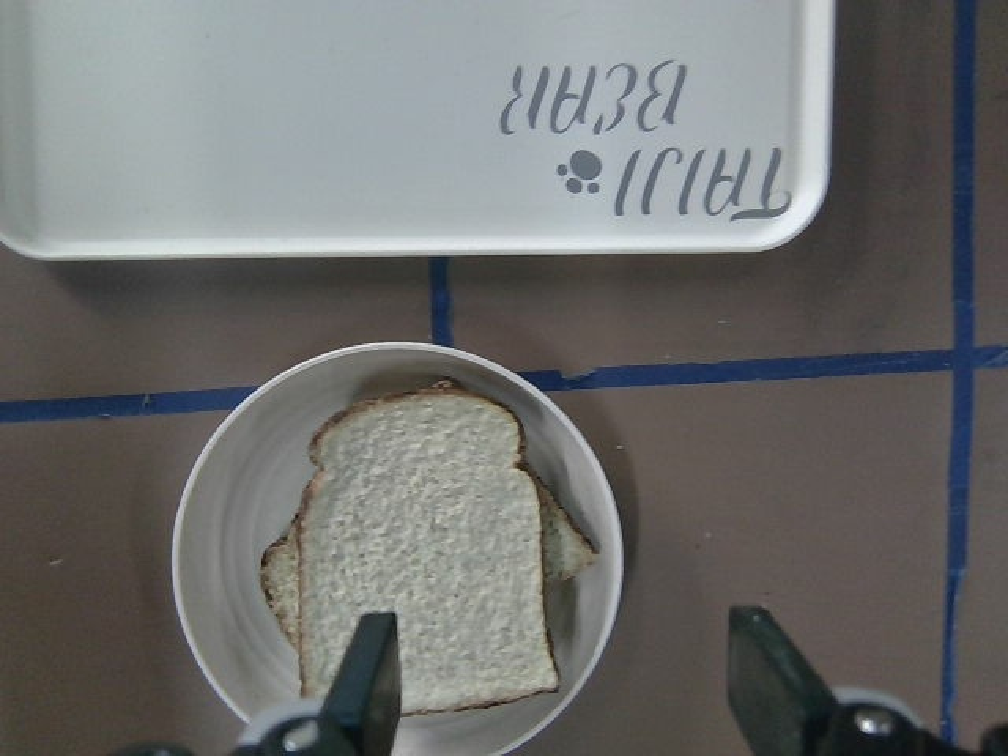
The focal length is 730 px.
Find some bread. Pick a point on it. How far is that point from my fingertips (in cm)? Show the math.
Where the fingertips would meet: pixel (561, 641), depth ≈ 16.0 cm
Bread: pixel (418, 526), depth ≈ 31.1 cm
Forward = object depth - fingertip depth = 31.1 - 16.0 = 15.1 cm
Right of the fingertips ≈ -5.0 cm
Down from the fingertips ≈ 0.6 cm
Straight-line distance = √(forward² + right² + down²) = √(15.1² + (-5.0)² + 0.6²) = 15.9 cm
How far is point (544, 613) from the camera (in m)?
0.31
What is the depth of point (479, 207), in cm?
33.3
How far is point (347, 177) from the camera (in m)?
0.33
